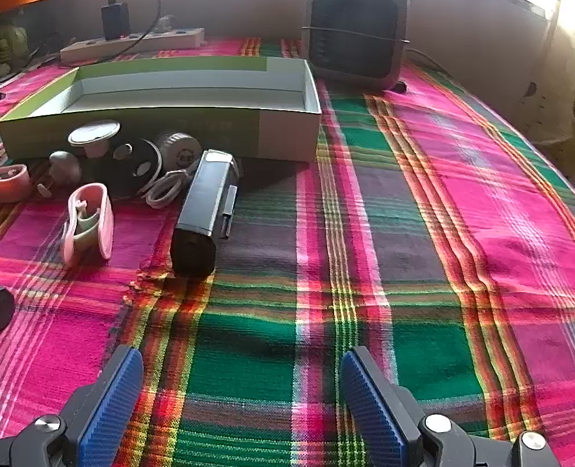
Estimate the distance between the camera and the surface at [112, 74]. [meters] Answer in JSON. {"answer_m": 0.316}
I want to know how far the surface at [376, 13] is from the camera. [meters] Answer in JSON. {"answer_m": 0.324}
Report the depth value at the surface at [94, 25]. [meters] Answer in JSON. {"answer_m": 0.604}
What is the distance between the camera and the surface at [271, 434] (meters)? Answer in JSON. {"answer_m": 0.102}
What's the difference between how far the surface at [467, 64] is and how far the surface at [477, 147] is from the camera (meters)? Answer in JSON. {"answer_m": 0.329}
